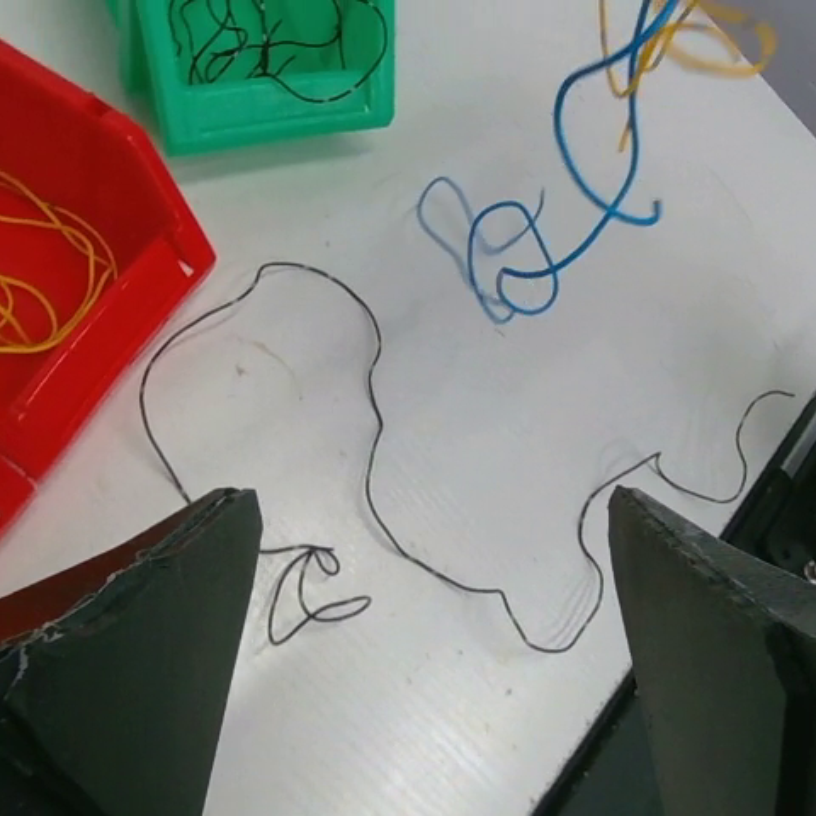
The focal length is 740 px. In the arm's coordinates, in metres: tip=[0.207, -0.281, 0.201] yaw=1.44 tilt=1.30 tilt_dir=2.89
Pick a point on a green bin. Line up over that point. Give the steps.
Green bin: at (267, 119)
Spot straight below the gripper: (264, 619)
Error right in the picture ≈ -0.027 m
Error up in the picture ≈ 0.223 m
Picture right, in the arm's axes = (cos(yaw), sin(yaw)) = (cos(1.44), sin(1.44)) = (0.130, 0.991)
Picture up, in the arm's axes = (-sin(yaw), cos(yaw)) = (-0.991, 0.130)
Move = error right × picture right + error up × picture up = -0.027 × (0.130, 0.991) + 0.223 × (-0.991, 0.130) = (-0.225, 0.002) m
Goal = tip + move = (0.207, -0.281) + (-0.225, 0.002) = (-0.018, -0.279) m
Distance to move = √((-0.225)² + 0.002²) = 0.225 m
Lined up to begin with (within 0.02 m)? 0.225 ≥ 0.02, so no
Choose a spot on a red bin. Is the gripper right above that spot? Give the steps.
Red bin: at (131, 221)
Spot straight below the gripper: (264, 619)
Error right in the picture ≈ -0.076 m
Error up in the picture ≈ 0.151 m
Picture right, in the arm's axes = (cos(yaw), sin(yaw)) = (cos(1.44), sin(1.44)) = (0.130, 0.991)
Picture up, in the arm's axes = (-sin(yaw), cos(yaw)) = (-0.991, 0.130)
Move = error right × picture right + error up × picture up = -0.076 × (0.130, 0.991) + 0.151 × (-0.991, 0.130) = (-0.160, -0.056) m
Goal = tip + move = (0.207, -0.281) + (-0.160, -0.056) = (0.047, -0.337) m
Distance to move = √((-0.160)² + (-0.056)²) = 0.170 m
Lined up (within 0.02 m)? 0.170 ≥ 0.02, so no
